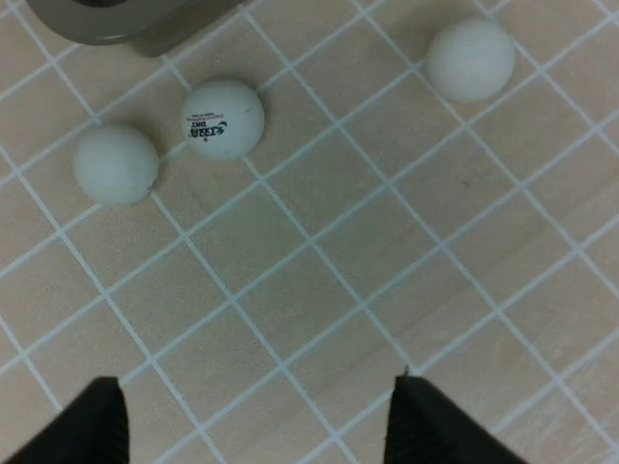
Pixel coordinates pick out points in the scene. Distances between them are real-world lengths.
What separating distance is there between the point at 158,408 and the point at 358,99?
0.181 m

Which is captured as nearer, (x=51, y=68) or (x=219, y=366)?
(x=219, y=366)

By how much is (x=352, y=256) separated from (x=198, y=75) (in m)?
0.123

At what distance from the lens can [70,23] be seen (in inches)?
10.53

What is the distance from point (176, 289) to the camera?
0.334 metres

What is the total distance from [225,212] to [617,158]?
190 millimetres

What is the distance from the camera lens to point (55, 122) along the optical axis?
1.157 ft

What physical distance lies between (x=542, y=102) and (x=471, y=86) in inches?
1.92

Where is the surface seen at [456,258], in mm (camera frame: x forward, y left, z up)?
(343, -69, -13)

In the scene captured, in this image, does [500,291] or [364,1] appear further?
[364,1]

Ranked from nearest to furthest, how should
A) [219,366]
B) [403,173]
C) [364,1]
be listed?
[219,366] < [403,173] < [364,1]

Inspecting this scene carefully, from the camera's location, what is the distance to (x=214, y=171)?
0.349 meters

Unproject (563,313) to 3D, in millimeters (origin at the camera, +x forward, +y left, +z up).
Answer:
(339, -117, -38)

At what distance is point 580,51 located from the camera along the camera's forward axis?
0.371 m

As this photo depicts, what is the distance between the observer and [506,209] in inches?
13.76

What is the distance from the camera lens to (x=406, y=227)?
13.60 inches

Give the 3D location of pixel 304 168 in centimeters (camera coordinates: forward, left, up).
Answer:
(35.1, 0.3, 3.2)

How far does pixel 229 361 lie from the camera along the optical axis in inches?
12.85

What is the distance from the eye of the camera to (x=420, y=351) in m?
0.331

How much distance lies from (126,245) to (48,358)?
2.56 inches

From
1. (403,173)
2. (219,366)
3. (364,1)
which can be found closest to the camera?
(219,366)

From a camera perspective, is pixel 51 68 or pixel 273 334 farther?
pixel 51 68

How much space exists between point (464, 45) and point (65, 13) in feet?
0.583
